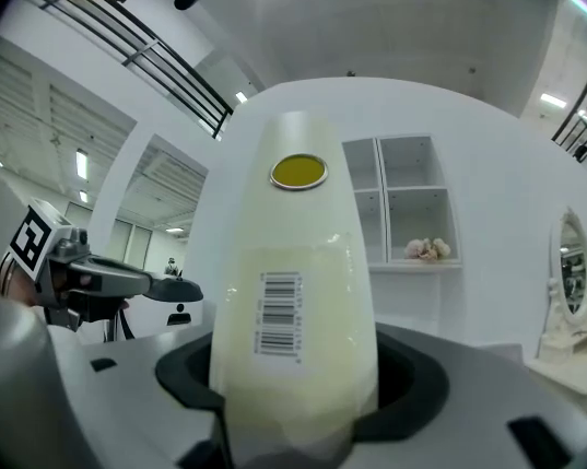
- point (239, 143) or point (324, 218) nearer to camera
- Point (324, 218)
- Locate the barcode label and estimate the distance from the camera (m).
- (280, 312), 0.06 meters
